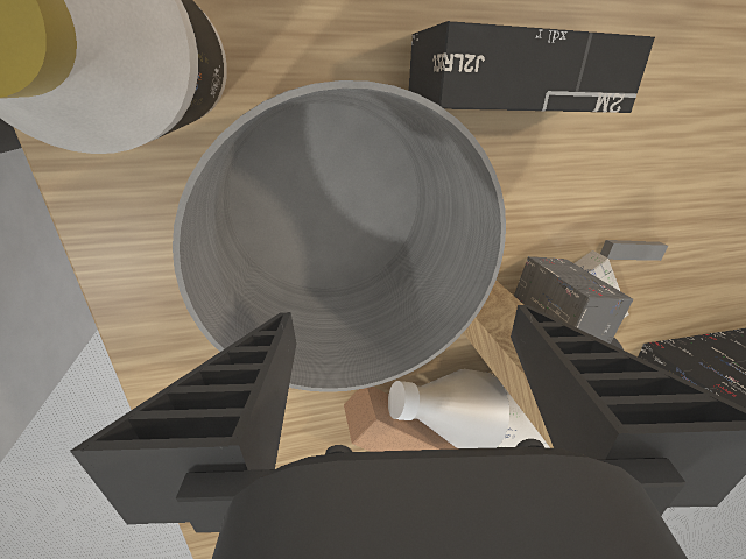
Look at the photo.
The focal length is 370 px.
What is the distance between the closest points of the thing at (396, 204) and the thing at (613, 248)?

17.3cm.

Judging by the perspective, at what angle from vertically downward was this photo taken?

30°.

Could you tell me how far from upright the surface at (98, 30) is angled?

34°.

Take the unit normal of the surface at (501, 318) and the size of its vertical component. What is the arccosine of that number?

90°.

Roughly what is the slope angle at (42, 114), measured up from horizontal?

56°.

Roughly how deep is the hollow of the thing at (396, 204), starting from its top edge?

9.5cm.

